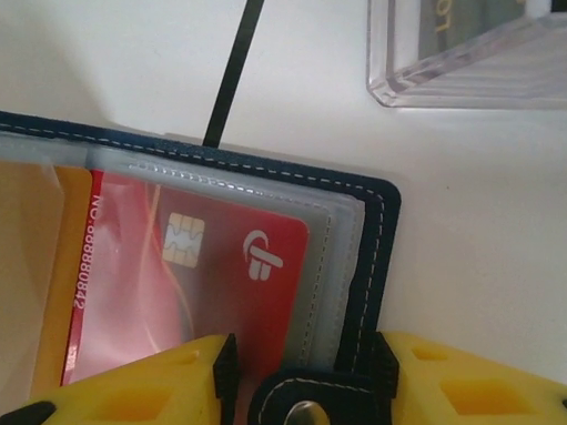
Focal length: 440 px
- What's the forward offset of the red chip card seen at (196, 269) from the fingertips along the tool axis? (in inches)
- 0.3 inches.
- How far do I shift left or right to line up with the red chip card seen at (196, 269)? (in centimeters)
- Left: 2.3 centimeters.
